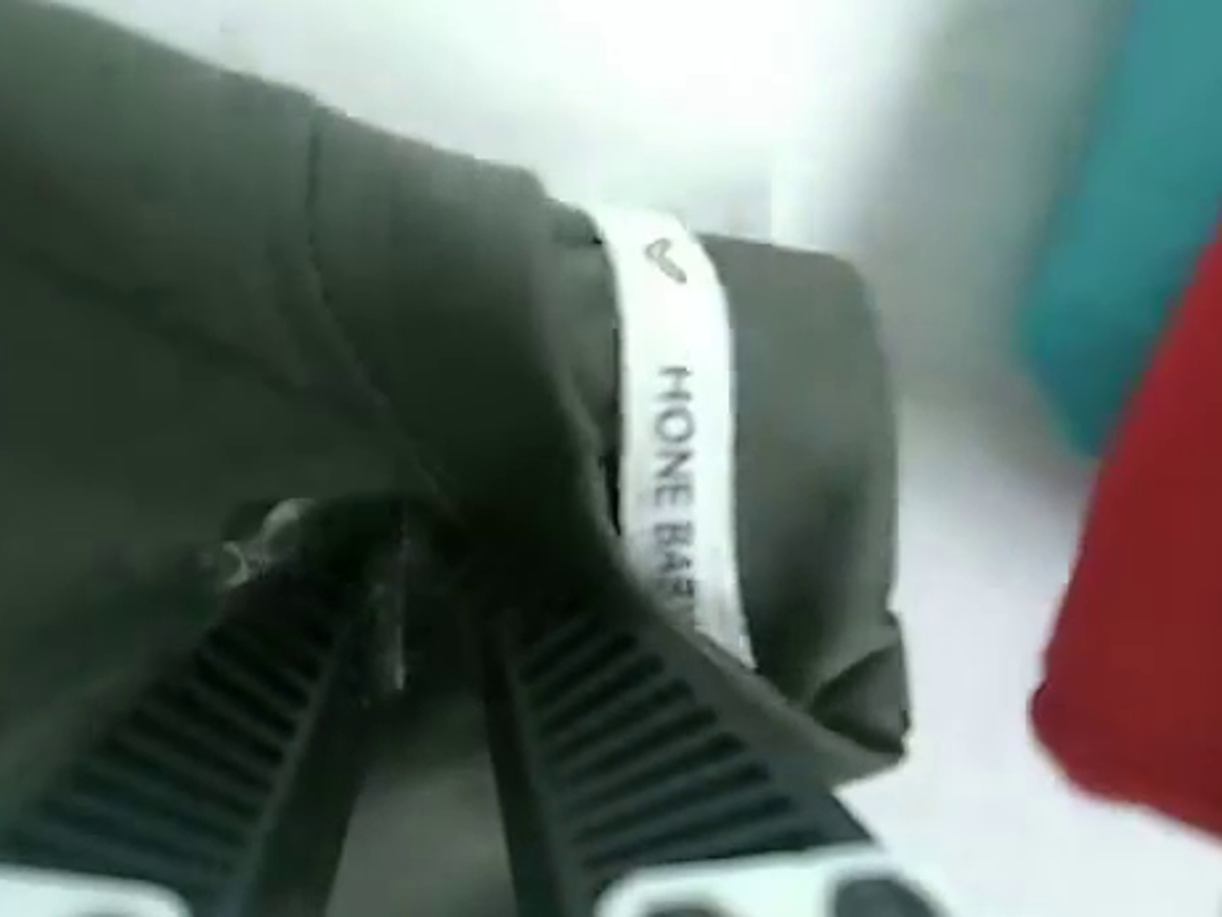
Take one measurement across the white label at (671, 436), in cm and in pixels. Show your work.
Actual span ~ 1.1 cm
Edges: (621, 442), (734, 430)
Span in the image = sqrt((734 - 621)**2 + (442 - 430)**2) = 114 px
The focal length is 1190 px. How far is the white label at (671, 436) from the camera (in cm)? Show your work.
Distance = focal length * actual span / span in the image = 1190 * 1.1 / 114 = 11.5 cm
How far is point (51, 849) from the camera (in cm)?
8.1
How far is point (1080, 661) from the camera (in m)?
0.097
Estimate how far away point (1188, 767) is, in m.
0.091
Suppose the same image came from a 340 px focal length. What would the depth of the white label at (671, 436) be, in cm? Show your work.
Distance = focal length * actual span / span in the image = 340 * 1.1 / 114 = 3.3 cm
